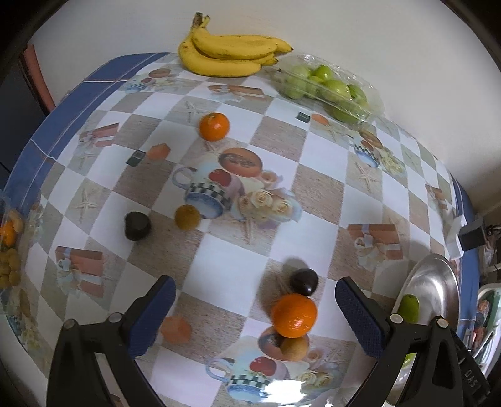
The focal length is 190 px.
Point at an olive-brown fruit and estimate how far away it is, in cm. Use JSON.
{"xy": [187, 217], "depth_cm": 16.8}
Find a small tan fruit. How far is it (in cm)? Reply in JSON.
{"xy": [294, 347], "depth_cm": 13.9}
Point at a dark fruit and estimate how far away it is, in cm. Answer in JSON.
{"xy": [137, 225], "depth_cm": 15.8}
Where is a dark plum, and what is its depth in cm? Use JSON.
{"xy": [304, 281], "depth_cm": 16.3}
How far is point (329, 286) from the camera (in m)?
0.183
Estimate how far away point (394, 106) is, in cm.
28.6
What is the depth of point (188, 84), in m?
0.263
